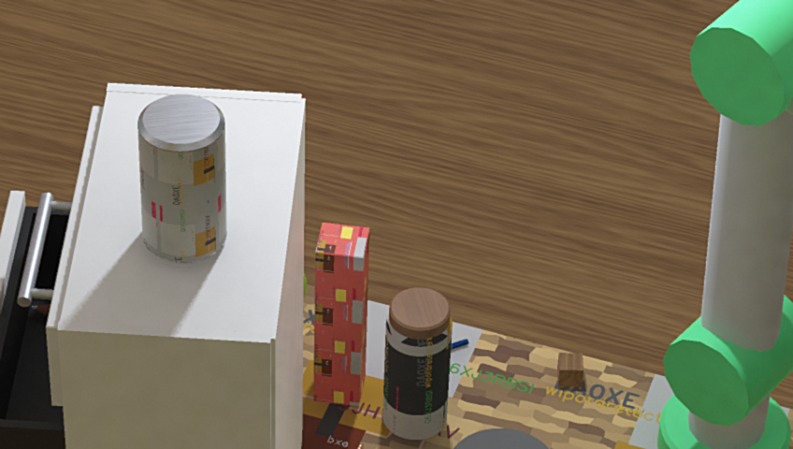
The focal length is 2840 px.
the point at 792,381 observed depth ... 3.55 m.
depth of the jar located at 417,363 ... 2.55 m.
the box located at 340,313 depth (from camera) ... 2.58 m.
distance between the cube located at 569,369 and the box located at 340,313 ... 0.24 m.
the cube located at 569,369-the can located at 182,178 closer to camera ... The can.
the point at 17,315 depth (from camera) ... 2.37 m.
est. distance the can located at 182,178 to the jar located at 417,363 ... 0.48 m.
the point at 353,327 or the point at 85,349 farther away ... The point at 353,327.
